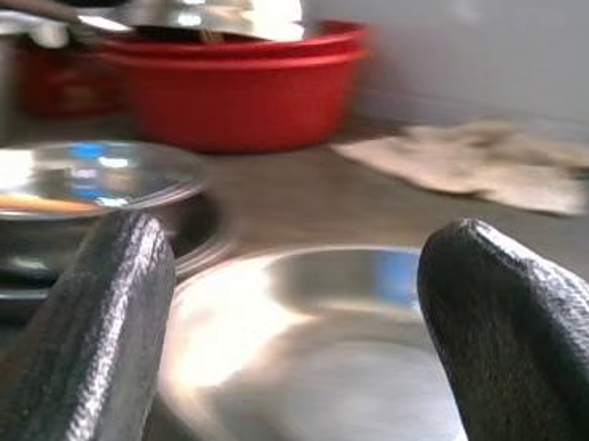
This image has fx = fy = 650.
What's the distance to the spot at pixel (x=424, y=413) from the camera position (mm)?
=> Depth: 248 mm.
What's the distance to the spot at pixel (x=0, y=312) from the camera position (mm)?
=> Depth: 287 mm.
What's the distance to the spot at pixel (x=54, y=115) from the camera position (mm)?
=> Depth: 752 mm.
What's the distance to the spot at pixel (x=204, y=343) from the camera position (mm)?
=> Depth: 258 mm.
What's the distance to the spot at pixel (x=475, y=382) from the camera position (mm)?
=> Depth: 85 mm.
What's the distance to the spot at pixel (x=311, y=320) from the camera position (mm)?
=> Depth: 301 mm.
